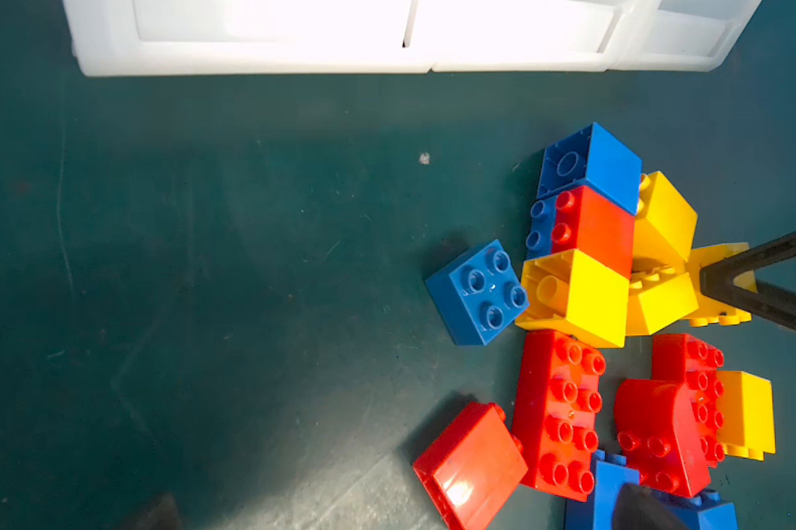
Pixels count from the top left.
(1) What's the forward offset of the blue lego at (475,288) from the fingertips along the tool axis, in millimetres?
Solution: 90 millimetres
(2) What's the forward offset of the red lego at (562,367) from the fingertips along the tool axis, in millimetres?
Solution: 91 millimetres
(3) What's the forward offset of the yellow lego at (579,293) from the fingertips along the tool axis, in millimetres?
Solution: 101 millimetres
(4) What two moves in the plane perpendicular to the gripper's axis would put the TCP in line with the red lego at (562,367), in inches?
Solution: right: 3.1 inches and down: 2.0 inches
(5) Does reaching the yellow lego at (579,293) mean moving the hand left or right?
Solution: right
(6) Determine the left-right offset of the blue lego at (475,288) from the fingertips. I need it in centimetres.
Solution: right: 3.6 centimetres
